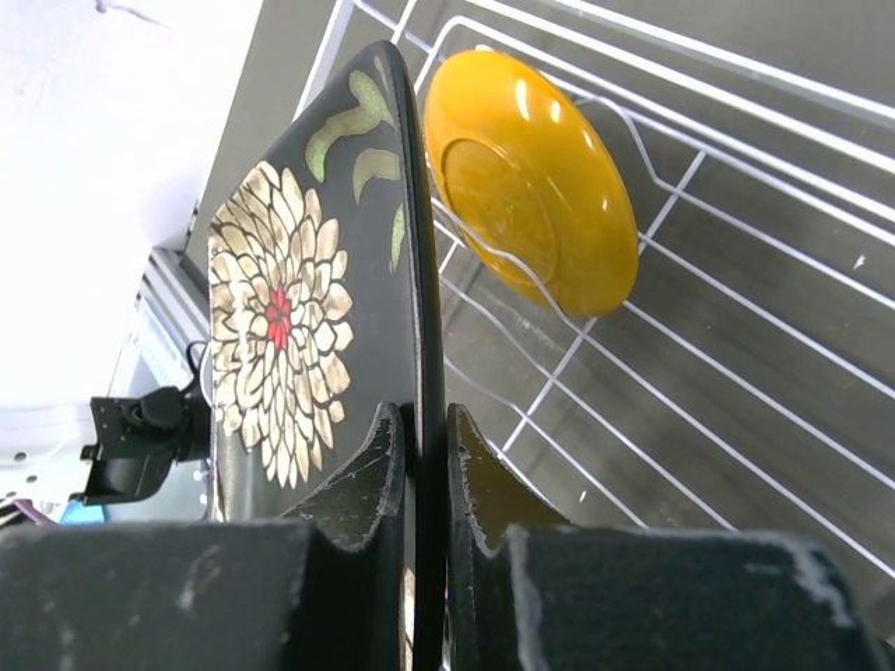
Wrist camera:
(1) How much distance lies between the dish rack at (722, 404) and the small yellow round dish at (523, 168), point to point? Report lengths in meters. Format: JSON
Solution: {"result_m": 0.158}
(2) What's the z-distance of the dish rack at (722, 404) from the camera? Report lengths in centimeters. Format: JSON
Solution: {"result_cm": 28.0}
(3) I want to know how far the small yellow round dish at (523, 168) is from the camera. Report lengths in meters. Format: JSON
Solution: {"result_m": 0.238}
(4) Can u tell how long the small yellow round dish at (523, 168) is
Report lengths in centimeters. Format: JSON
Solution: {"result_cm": 13.9}
